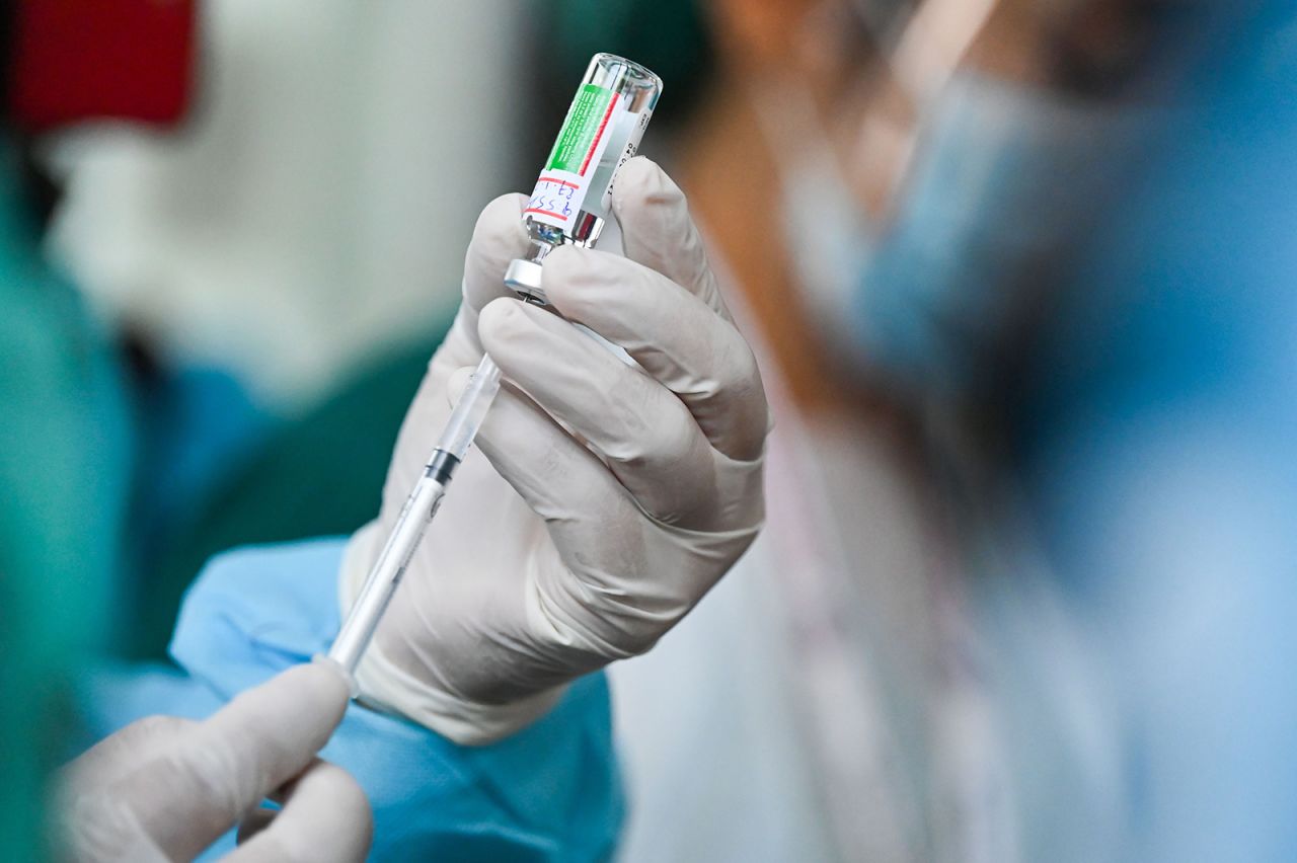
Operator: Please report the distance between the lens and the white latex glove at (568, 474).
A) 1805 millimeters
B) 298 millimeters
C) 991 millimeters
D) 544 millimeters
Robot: B
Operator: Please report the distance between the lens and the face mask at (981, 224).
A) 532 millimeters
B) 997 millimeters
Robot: A
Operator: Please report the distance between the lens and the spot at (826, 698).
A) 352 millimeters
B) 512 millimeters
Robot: B
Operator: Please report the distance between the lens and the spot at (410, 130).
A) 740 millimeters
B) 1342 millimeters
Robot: A
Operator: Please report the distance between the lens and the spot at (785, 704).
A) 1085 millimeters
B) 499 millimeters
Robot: B
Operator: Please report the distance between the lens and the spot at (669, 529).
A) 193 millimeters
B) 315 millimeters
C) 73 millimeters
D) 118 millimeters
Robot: B
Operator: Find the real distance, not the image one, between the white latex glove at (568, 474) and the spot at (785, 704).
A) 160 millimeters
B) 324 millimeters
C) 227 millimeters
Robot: C
